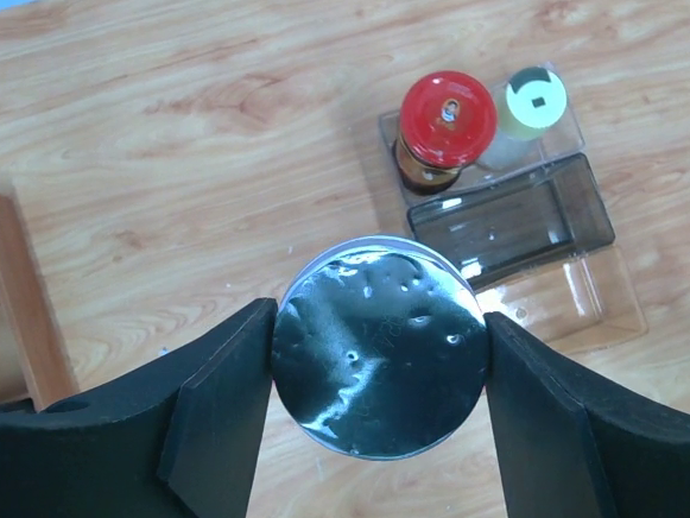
Give a pixel on a red-lidded dark jar, and its distance along the optical axis in metres.
[448, 119], 0.345 m

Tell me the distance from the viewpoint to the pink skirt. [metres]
I don't see any pink skirt in this image.

